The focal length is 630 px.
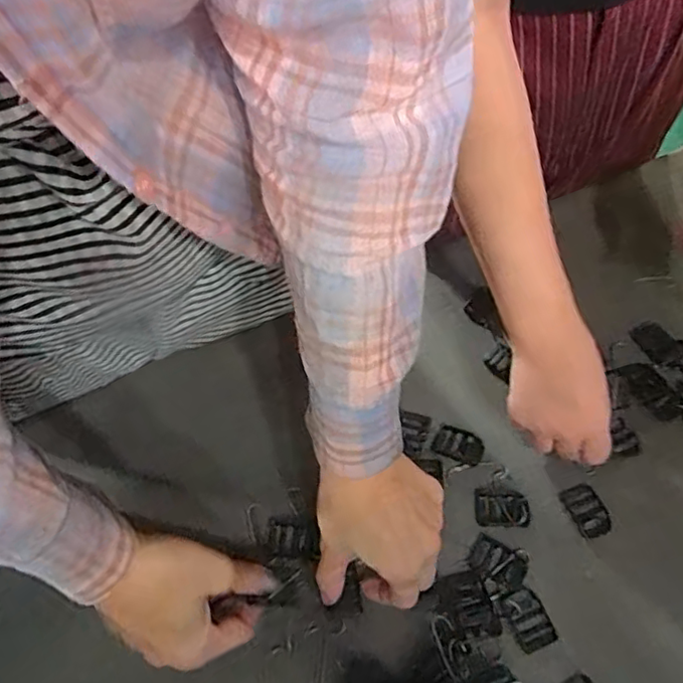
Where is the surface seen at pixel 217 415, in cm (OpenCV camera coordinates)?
(-10.4, 6.3, 53.1)

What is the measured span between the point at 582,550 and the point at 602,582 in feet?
0.080

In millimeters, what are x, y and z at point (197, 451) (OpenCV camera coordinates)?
(-117, 89, 512)

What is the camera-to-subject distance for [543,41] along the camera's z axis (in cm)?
47.9

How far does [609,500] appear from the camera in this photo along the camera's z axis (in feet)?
1.493

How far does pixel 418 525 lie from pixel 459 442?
0.128 m

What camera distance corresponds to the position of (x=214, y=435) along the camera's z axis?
0.521 meters

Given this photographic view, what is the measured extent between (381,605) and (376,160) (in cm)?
30.8

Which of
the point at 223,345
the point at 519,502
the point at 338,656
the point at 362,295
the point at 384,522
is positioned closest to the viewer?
the point at 362,295

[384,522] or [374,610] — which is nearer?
[384,522]

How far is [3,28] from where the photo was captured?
19.3 centimetres

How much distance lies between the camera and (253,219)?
0.351 metres

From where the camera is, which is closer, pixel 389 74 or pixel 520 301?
pixel 389 74

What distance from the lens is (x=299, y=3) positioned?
0.717 feet

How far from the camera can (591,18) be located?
0.451 m

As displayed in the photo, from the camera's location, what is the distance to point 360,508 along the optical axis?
36.7 cm

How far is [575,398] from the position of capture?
0.431 m

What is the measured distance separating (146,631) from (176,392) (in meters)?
0.231

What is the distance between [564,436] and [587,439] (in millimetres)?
16

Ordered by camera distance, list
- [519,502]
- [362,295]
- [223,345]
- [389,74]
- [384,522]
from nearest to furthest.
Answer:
1. [389,74]
2. [362,295]
3. [384,522]
4. [519,502]
5. [223,345]

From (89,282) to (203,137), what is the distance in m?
0.113

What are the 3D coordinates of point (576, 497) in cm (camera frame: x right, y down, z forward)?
(17.6, 11.7, 46.0)
